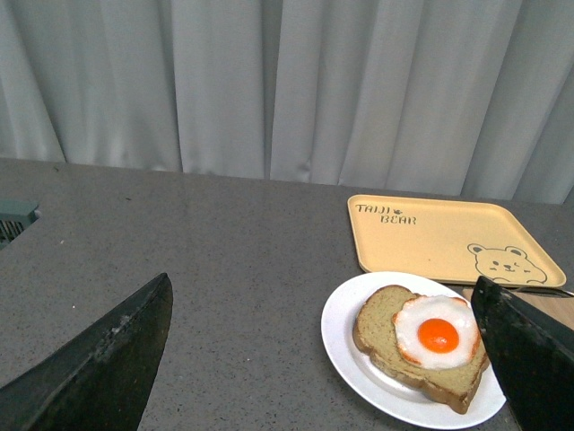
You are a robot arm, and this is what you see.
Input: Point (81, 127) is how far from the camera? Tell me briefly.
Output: Relative to the camera, point (81, 127) sits at a depth of 28.9 inches.
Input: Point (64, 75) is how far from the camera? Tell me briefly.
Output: Relative to the camera, point (64, 75) sits at a depth of 26.7 inches.
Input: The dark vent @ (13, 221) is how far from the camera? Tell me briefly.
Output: Relative to the camera, the dark vent @ (13, 221) sits at a depth of 23.7 inches.
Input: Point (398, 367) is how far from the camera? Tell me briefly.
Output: Relative to the camera, point (398, 367) sits at a depth of 14.5 inches.
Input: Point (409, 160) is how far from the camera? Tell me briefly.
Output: Relative to the camera, point (409, 160) sits at a depth of 28.0 inches.
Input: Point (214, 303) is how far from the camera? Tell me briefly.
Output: Relative to the camera, point (214, 303) sits at a depth of 18.1 inches.
